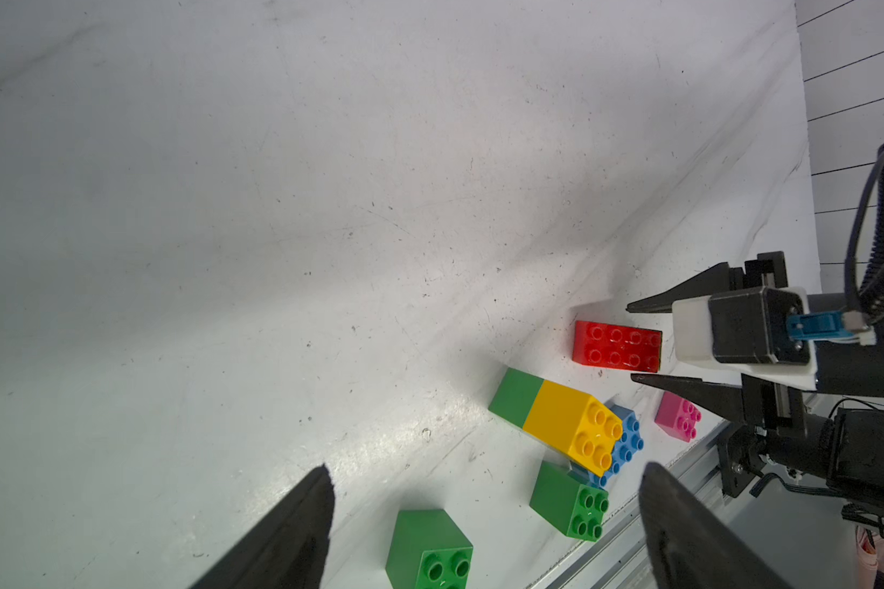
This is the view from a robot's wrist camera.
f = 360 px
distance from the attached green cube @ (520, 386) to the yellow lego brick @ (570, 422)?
0.049m

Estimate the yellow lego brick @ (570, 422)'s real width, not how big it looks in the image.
0.032m

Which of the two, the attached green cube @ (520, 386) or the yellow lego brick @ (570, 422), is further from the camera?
the attached green cube

